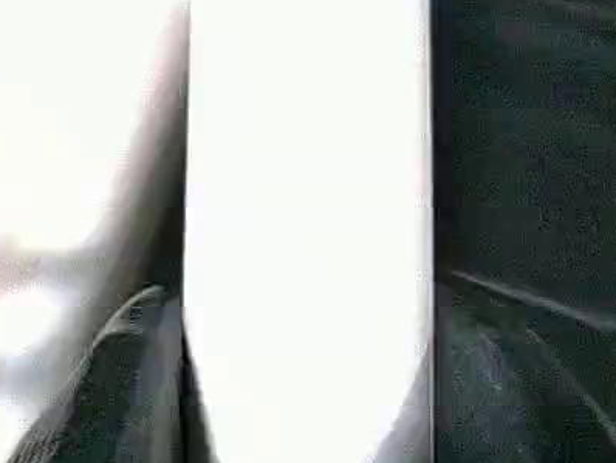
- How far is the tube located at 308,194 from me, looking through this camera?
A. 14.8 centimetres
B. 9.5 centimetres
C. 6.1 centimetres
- B
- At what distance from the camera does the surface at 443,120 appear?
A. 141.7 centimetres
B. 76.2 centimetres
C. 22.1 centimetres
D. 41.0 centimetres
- D
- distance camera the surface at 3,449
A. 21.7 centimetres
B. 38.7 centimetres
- A
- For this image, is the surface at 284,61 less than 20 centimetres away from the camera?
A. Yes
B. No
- A
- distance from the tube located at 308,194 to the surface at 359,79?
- 2.1 centimetres
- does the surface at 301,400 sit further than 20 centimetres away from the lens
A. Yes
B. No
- B
